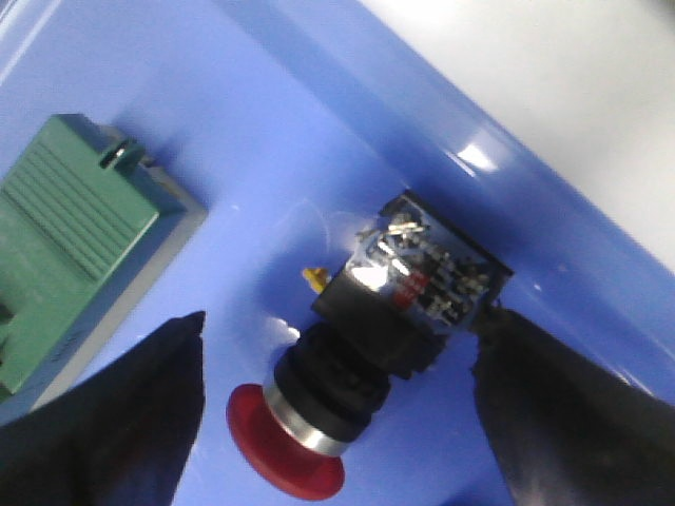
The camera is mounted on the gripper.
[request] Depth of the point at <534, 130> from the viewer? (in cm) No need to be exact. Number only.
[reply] 15
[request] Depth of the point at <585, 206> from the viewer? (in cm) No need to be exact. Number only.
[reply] 13
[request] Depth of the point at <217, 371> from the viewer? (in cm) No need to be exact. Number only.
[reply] 17
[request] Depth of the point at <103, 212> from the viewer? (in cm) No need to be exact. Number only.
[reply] 15
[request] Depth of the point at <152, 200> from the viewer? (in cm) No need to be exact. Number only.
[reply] 15
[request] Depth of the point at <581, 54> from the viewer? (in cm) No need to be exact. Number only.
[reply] 15
